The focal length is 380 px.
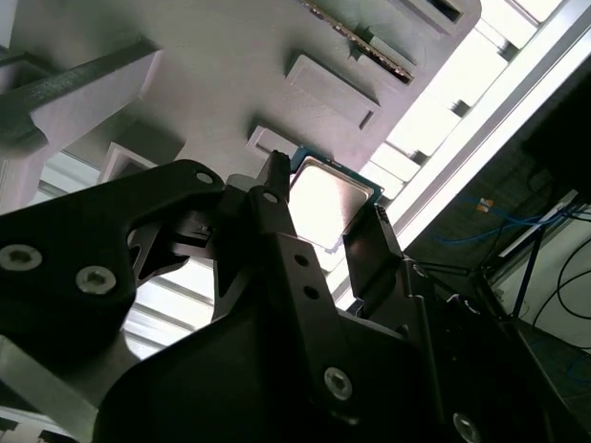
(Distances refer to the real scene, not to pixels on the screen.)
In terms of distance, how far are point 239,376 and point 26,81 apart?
0.235 m

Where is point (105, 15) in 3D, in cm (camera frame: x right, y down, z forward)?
(-10.5, -11.4, 20.7)

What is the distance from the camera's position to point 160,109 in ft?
0.770

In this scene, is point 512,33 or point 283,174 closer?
point 283,174

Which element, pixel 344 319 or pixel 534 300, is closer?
pixel 344 319

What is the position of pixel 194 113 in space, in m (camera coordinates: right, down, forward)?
(-0.063, -0.067, 0.235)

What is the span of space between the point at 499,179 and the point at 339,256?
1097 mm

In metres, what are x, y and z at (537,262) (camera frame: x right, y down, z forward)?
(0.782, 0.133, 1.206)

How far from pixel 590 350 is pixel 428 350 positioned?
1.818m

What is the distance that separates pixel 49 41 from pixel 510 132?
0.288 m

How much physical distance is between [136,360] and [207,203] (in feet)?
0.163

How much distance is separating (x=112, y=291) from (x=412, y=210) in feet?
0.811

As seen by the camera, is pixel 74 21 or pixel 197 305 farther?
pixel 197 305

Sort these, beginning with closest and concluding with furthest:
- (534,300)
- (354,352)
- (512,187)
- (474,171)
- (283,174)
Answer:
(354,352)
(283,174)
(474,171)
(512,187)
(534,300)

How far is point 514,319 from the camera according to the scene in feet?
3.423

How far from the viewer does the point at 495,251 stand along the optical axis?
1.329 m

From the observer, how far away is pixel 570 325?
1.374 m

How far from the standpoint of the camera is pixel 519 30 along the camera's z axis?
21.5 centimetres

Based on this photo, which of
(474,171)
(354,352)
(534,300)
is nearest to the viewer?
(354,352)

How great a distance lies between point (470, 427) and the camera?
0.223 ft

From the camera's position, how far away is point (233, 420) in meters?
0.058

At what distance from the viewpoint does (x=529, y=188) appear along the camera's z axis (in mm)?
1209

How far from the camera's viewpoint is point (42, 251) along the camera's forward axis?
65mm
